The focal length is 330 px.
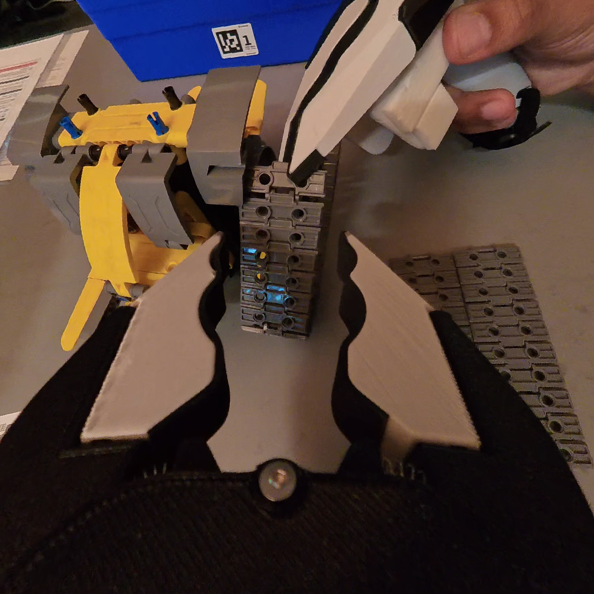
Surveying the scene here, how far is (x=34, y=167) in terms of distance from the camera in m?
0.15

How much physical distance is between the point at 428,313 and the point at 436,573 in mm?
61

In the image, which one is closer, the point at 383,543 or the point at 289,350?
the point at 383,543

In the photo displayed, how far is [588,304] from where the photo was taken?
0.647 ft

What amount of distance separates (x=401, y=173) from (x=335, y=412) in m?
0.22

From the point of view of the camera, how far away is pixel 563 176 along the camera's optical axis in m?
0.23

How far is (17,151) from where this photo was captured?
0.488 feet

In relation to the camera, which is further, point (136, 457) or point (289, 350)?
point (289, 350)

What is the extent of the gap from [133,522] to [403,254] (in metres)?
0.21

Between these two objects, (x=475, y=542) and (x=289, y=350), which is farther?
(x=289, y=350)

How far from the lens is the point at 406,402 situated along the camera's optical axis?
0.07 metres

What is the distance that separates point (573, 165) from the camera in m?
0.23

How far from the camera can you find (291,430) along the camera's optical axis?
19.7 centimetres

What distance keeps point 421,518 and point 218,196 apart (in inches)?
4.98

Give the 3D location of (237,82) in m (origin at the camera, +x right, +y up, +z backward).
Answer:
(-0.025, 0.088, -0.126)

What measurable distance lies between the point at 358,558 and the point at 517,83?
0.748 feet

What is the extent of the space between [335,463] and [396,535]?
0.15 meters

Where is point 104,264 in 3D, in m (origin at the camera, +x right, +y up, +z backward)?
(-0.091, 0.016, -0.150)

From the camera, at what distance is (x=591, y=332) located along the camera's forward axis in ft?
0.63

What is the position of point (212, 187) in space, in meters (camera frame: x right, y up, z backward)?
(-0.036, 0.047, -0.134)

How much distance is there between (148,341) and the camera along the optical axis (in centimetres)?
8.2
